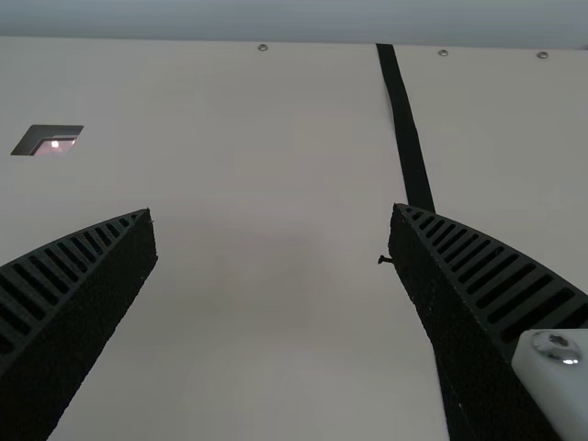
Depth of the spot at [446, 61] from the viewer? ~0.497 metres.
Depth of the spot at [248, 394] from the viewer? ~0.247 metres.
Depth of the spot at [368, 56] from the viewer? ~0.503 metres.
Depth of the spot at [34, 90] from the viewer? ~0.455 metres.
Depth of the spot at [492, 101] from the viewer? ~0.444 metres.
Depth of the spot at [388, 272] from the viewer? ~0.303 metres.
